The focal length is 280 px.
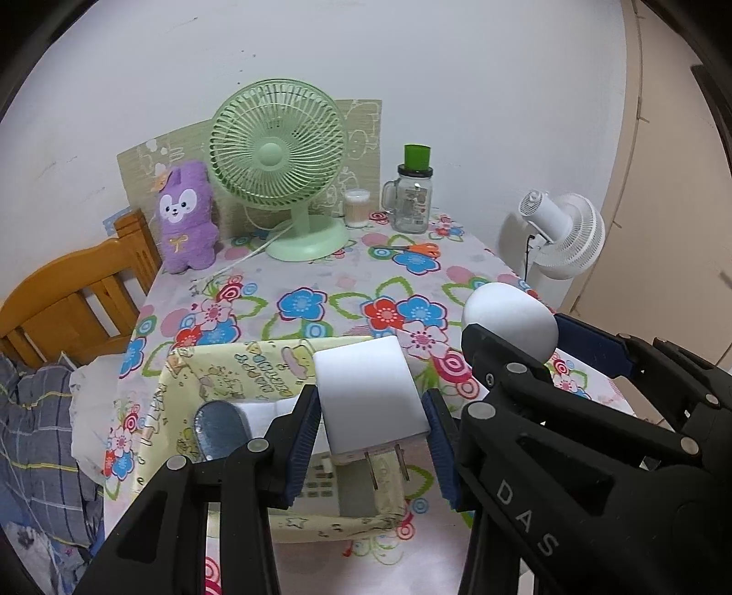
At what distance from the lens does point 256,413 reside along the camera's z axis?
0.884ft

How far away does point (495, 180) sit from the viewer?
0.699 m

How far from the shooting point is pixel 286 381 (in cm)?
25.4

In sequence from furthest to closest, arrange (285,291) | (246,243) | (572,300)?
(572,300) > (246,243) > (285,291)

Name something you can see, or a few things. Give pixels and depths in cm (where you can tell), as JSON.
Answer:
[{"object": "green desk fan", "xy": [279, 155], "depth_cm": 32.4}, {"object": "pale yellow cartoon-print fabric box", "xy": [256, 366], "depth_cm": 23.9}, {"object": "round grey mirror-like disc", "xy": [222, 428]}, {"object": "white rectangular plug-in charger", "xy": [371, 402], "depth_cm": 10.4}, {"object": "green lid", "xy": [417, 158], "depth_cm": 47.1}, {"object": "purple plush toy", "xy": [185, 213], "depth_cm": 42.5}]

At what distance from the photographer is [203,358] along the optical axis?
22.6 cm

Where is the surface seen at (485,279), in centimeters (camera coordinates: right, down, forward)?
(20.6, -7.1, 46.3)

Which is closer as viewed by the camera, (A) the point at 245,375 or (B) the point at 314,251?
(A) the point at 245,375

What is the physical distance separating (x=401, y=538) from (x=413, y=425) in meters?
0.183

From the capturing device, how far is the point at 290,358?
0.237m

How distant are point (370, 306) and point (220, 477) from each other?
358 mm

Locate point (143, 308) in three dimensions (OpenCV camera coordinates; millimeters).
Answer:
(-428, -22, 409)

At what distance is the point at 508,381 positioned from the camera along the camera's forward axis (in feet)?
0.236

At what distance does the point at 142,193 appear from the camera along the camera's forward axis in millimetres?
421

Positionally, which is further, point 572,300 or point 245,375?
point 572,300

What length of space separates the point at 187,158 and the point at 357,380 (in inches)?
23.80

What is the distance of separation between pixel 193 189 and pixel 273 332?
1.126ft

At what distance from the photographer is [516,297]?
133mm
